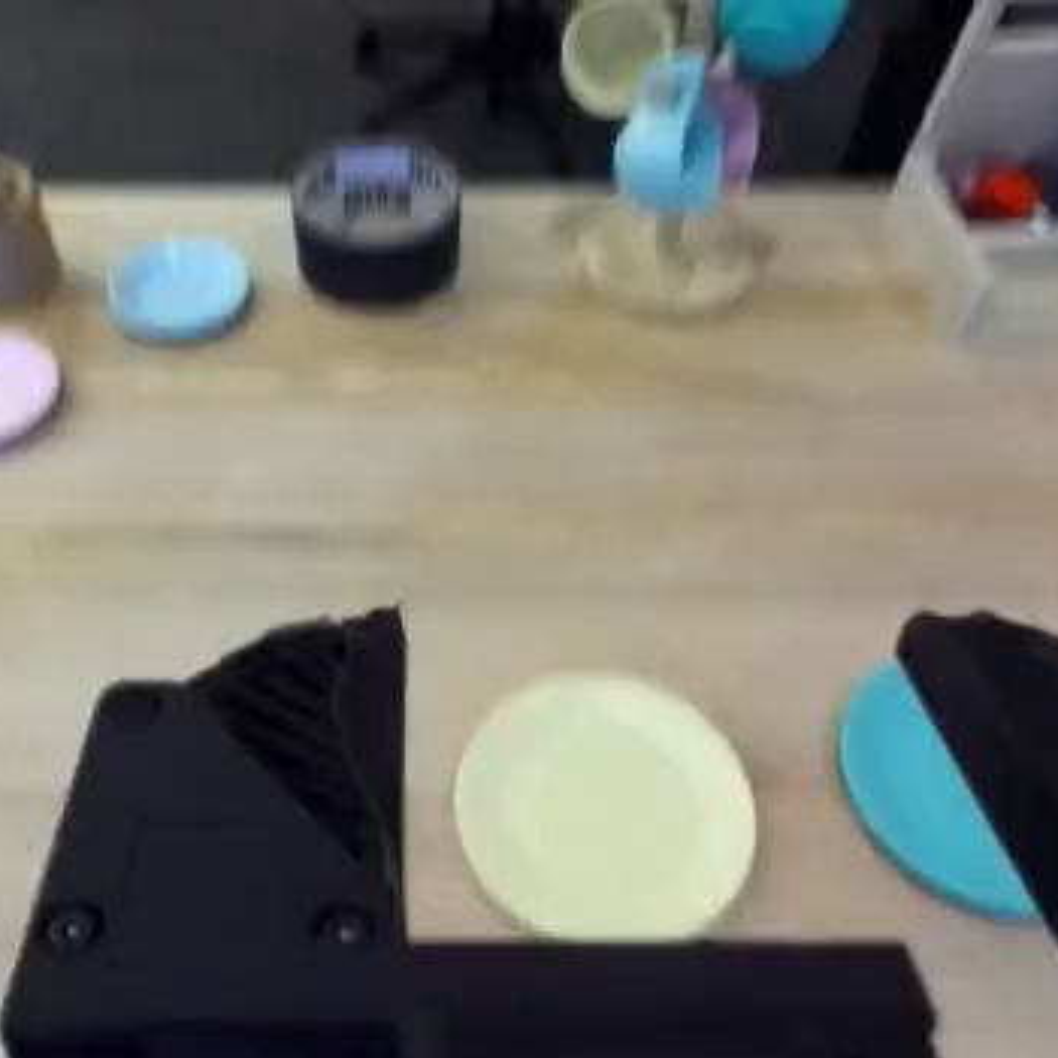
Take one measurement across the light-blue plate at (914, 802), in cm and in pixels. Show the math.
Real span ≈ 9.2 cm
Edges: (853, 692), (975, 911)
Span in the image = √((975 - 853)² + (911 - 692)²) = 251 px
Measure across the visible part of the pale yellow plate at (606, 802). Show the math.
Real span ≈ 11.5 cm
Edges: (454, 807), (754, 807)
Span in the image = 754 - 454 = 300 px
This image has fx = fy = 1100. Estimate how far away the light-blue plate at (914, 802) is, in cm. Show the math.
Distance from the camera = focal length · real span / span in the image = 1100 · 9.2 / 251 = 40.3 cm
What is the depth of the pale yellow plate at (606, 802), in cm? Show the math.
Distance from the camera = focal length · real span / span in the image = 1100 · 11.5 / 300 = 42.2 cm
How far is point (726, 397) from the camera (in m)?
0.568
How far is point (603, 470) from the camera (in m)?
0.539
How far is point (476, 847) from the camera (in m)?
0.421
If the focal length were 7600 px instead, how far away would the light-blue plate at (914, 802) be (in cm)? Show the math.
Distance from the camera = focal length · real span / span in the image = 7600 · 9.2 / 251 = 278.6 cm
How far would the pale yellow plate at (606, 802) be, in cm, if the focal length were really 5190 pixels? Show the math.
Distance from the camera = focal length · real span / span in the image = 5190 · 11.5 / 300 = 198.9 cm
